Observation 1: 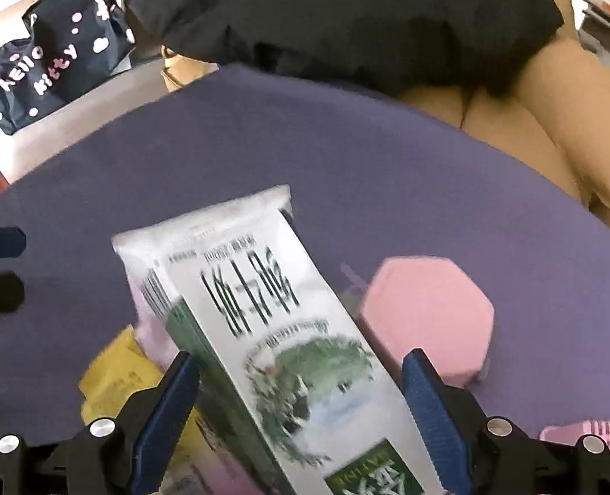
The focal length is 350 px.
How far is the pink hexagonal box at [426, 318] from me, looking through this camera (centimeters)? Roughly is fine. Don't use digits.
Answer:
Fourteen centimetres.
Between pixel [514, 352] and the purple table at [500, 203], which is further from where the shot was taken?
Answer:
The purple table at [500, 203].
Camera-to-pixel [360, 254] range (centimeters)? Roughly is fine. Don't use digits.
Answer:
Twenty centimetres.
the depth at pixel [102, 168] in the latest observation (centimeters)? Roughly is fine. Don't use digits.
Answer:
Twenty-five centimetres.
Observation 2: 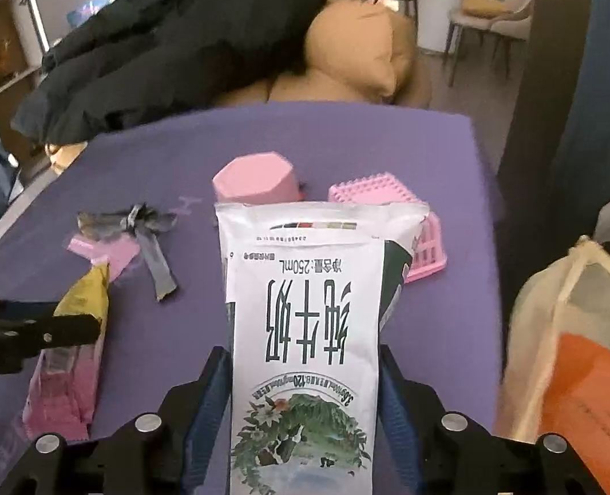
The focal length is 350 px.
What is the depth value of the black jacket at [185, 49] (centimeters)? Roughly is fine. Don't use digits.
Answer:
Forty-six centimetres.
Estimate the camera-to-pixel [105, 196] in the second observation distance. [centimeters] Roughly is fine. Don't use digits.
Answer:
Thirty-four centimetres.
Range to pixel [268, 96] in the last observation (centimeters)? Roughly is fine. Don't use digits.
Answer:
Fifty-eight centimetres.
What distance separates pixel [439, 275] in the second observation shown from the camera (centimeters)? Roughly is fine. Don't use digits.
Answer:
Twenty-one centimetres.
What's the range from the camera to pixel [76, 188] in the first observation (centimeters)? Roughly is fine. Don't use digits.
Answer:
Twenty-three centimetres.
